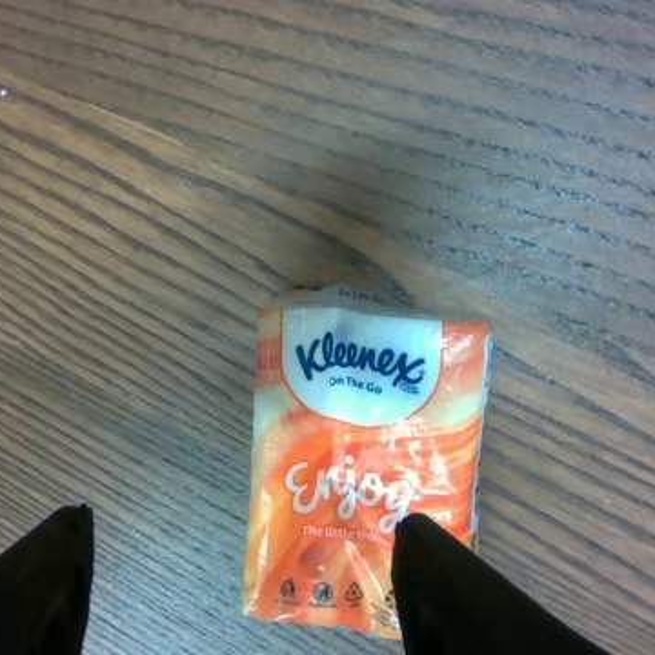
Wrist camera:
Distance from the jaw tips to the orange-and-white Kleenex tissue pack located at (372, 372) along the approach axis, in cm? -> around 3.8 cm
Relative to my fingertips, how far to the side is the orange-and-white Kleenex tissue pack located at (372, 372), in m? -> right 0.027 m
